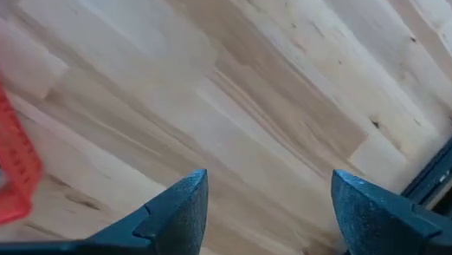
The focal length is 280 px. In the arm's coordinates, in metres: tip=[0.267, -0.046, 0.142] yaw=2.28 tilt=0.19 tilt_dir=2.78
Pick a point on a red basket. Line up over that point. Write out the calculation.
Red basket: at (6, 205)
Going straight down, the gripper lands at: (229, 107)
Offset right in the image ≈ -0.168 m
Offset up in the image ≈ -0.059 m
Image right, in the arm's axes = (cos(yaw), sin(yaw)) = (cos(2.28), sin(2.28)) = (-0.651, 0.759)
Image up, in the arm's axes = (-sin(yaw), cos(yaw)) = (-0.759, -0.651)
Move = offset right · image right + offset up · image up = -0.168 · (-0.651, 0.759) + (-0.059) · (-0.759, -0.651) = (0.154, -0.089) m
New position = tip + move = (0.267, -0.046) + (0.154, -0.089) = (0.421, -0.135) m
Distance to move = √(0.154² + (-0.089)²) = 0.178 m
Already lined up (within 0.02 m)? 0.178 ≥ 0.02, so no
